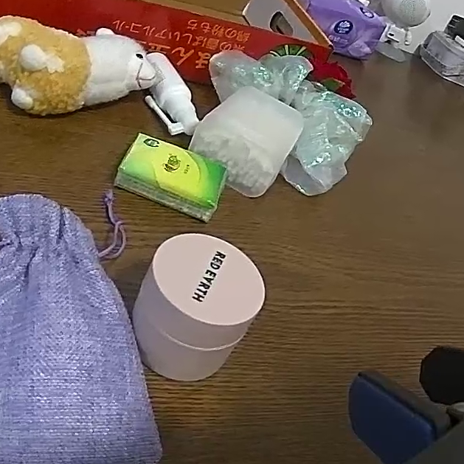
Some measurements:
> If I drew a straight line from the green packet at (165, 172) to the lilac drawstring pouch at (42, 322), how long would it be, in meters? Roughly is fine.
~0.15 meters.
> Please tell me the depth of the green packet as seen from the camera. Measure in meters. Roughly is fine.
~0.35 meters.
